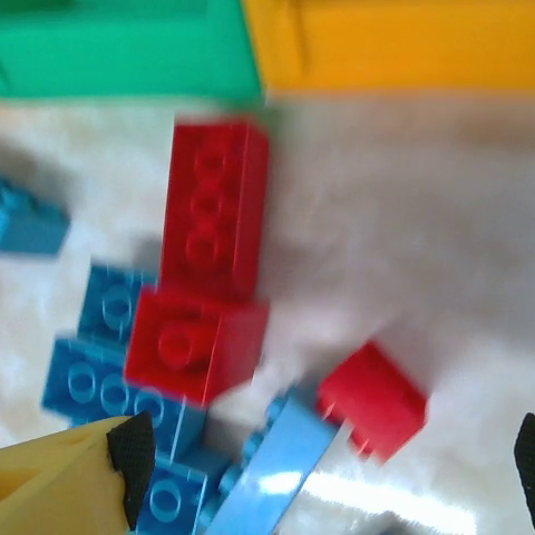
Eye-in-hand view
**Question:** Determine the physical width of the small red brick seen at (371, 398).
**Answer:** Roughly 3.2 centimeters.

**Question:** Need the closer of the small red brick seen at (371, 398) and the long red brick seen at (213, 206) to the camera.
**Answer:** The small red brick, by the look of it.

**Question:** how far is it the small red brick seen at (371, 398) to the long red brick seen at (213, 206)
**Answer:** Looks like 9.0 centimeters.

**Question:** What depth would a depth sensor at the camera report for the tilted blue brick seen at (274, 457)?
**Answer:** About 14.8 centimeters.

